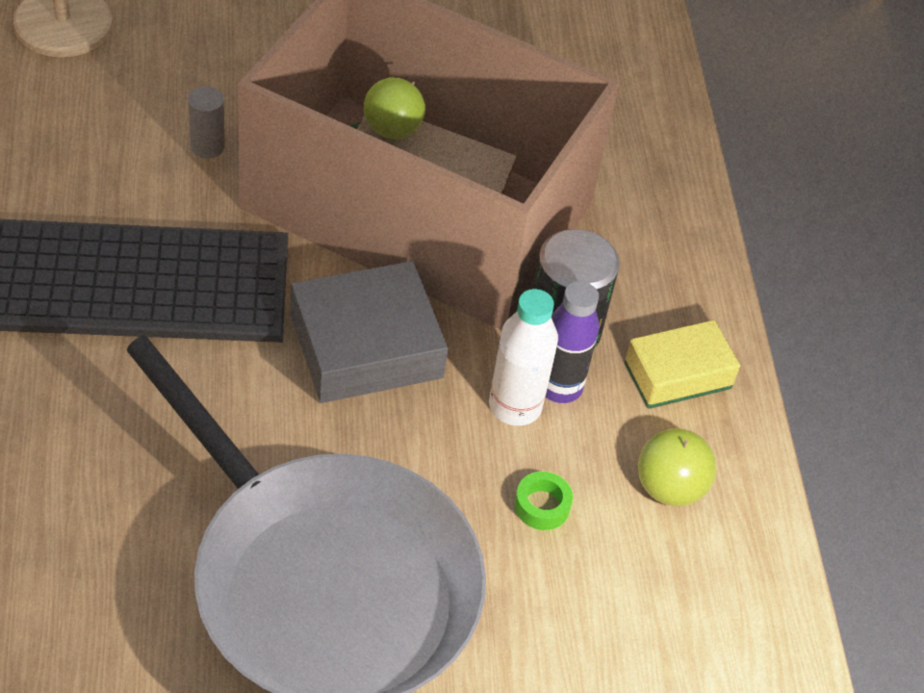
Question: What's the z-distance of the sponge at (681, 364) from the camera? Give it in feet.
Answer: The sponge at (681, 364) has a depth from the camera of 5.1 ft.

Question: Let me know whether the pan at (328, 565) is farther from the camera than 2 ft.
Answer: Yes

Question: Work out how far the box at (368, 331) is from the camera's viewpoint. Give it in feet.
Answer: The box at (368, 331) is at a depth of 5.1 ft.

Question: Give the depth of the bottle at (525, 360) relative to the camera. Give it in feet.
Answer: The camera sees the bottle at (525, 360) at a depth of 4.8 ft.

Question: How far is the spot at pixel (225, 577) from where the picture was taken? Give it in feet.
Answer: The spot at pixel (225, 577) is at a depth of 4.6 ft.

